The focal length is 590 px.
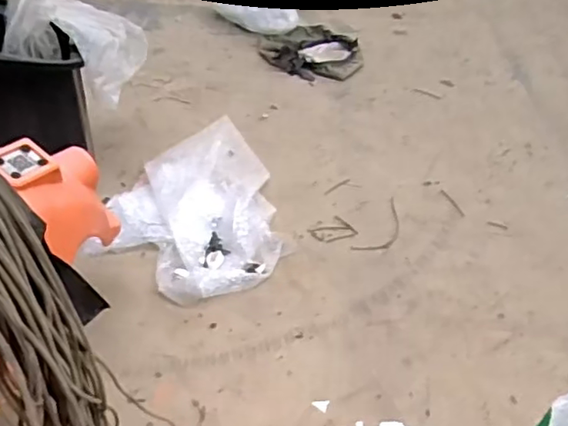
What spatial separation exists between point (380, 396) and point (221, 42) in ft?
3.945

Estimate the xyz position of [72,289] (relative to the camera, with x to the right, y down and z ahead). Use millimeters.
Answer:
(-207, 75, 582)

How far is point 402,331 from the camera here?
3.235 feet

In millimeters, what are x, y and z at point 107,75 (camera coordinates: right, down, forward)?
(-311, -242, 1043)

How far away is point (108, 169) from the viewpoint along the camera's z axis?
1.252 metres

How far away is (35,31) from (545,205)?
3.445 feet

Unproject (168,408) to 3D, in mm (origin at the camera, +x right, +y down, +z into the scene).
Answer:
(-164, 277, 840)

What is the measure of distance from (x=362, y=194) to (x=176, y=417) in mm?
608

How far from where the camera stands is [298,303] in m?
1.008

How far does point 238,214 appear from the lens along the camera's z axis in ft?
3.654

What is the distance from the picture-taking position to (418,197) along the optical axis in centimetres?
124.5

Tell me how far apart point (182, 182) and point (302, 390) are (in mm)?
501

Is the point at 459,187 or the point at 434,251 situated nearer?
the point at 434,251

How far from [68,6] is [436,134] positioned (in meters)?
0.865

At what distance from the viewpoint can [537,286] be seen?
1075 millimetres

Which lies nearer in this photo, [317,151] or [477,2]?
[317,151]

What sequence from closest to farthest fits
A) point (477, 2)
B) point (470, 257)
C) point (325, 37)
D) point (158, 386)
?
point (158, 386) < point (470, 257) < point (325, 37) < point (477, 2)

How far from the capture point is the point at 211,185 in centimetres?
117.8

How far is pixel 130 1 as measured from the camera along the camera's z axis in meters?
1.902

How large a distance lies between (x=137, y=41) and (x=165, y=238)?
0.384 meters

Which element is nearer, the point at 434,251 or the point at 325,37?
the point at 434,251

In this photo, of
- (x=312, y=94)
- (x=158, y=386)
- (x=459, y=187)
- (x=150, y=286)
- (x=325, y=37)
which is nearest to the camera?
(x=158, y=386)

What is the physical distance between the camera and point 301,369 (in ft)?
2.992
